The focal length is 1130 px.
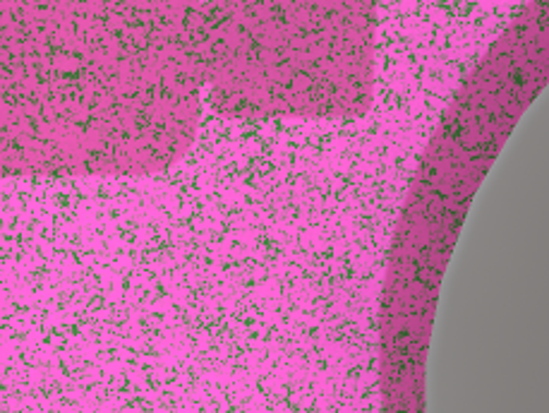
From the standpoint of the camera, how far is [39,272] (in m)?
0.242

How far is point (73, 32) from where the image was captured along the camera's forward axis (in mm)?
230

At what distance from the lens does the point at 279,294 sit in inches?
9.87

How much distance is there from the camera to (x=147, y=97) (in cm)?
23.6

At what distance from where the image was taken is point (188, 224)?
24.4 centimetres

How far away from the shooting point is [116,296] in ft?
0.807

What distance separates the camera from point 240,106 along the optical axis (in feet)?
0.784
